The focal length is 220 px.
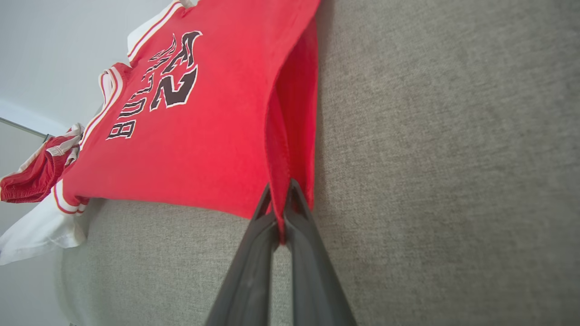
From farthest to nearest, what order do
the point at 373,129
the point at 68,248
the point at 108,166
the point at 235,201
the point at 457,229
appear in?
1. the point at 68,248
2. the point at 108,166
3. the point at 235,201
4. the point at 373,129
5. the point at 457,229

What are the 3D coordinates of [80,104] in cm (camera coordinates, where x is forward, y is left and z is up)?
(78.6, 76.4, 21.6)

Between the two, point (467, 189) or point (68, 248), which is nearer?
point (467, 189)

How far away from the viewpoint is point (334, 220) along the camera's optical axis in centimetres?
10.1

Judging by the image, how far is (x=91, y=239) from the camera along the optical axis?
231 millimetres

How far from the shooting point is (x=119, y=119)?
0.766 feet

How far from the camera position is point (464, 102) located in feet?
0.277

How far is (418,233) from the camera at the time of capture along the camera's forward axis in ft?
0.277

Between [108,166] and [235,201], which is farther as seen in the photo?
[108,166]

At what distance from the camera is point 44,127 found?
0.858 metres

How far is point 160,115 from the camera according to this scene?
18.8 cm

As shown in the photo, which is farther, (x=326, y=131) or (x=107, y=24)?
(x=107, y=24)

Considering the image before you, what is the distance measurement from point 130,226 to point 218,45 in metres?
0.172

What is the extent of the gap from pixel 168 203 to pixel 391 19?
0.608ft

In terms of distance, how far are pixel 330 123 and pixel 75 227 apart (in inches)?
11.59

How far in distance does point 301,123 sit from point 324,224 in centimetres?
5.1

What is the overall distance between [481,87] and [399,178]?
46mm

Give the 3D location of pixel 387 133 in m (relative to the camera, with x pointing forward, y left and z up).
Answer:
(0.097, -0.043, 0.013)

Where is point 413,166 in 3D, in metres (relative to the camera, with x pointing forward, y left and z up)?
(0.089, -0.051, -0.001)

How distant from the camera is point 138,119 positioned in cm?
20.8

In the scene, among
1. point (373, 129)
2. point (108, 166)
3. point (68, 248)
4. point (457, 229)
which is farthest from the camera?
point (68, 248)

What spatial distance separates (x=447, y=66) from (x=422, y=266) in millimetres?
81

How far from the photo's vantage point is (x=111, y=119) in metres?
0.248
